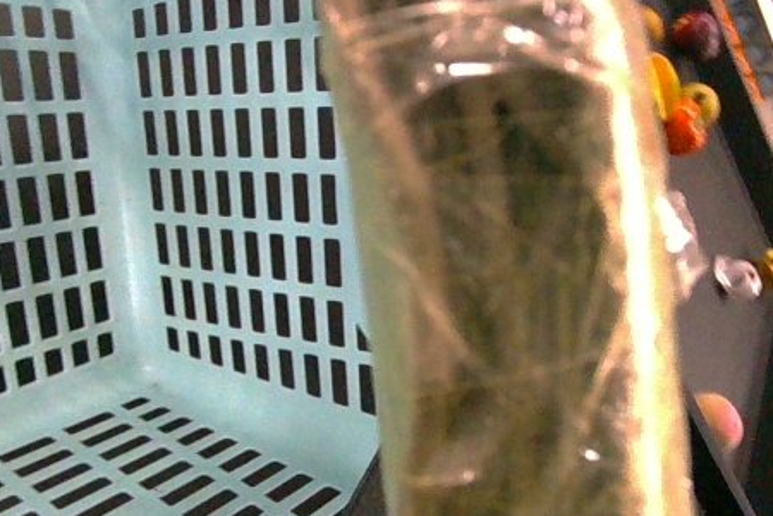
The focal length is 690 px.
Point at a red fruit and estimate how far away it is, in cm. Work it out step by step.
Pixel: (696, 33)
Opposite edges: (695, 11), (695, 57)
Span in pixels = 57 - 11 = 46 px
Physical span ≈ 8.3 cm
Depth = focal length * physical span / span in pixels = 690 * 8.3 / 46 = 124.5 cm
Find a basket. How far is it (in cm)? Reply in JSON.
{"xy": [109, 394], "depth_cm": 33.6}
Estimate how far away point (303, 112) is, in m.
0.276
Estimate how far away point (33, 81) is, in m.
0.300
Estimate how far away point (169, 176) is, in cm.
32.7
